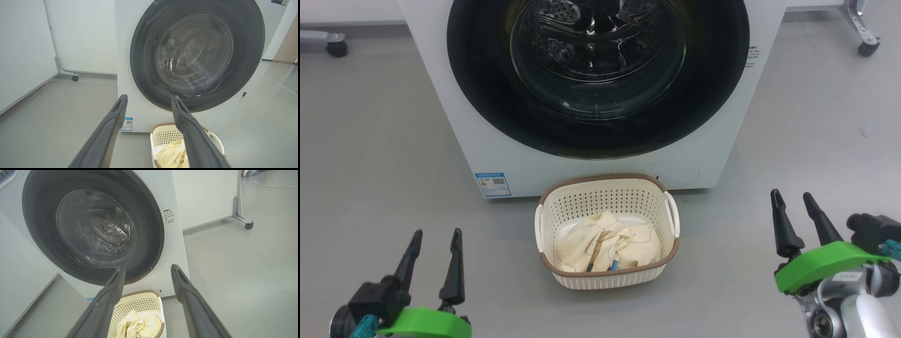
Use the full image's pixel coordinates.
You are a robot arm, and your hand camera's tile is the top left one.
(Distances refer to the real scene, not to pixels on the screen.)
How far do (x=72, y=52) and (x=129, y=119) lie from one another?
0.865 m

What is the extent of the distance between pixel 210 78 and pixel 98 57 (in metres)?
0.931

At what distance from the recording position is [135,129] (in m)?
0.614

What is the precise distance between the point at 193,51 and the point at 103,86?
0.839m

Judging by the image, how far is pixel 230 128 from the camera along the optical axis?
757 mm

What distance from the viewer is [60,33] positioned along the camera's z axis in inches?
36.86

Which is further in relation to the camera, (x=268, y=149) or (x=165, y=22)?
(x=268, y=149)

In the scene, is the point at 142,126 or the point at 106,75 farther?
the point at 106,75

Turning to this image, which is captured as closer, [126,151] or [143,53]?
[143,53]

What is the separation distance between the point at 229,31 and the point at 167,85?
12.02 inches

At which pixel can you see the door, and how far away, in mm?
[144, 58], 411 mm

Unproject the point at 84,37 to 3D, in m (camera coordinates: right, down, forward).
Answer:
(-0.545, -0.364, 0.959)

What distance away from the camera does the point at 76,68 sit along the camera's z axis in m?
1.093

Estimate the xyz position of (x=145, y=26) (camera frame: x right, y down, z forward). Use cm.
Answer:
(-1.0, -16.9, 35.4)

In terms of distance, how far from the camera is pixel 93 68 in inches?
43.26

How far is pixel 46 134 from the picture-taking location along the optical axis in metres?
0.595

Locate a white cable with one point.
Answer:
[274,81]

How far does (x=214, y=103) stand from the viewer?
495 millimetres

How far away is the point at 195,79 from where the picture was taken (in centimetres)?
52.3

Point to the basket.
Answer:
(162, 137)
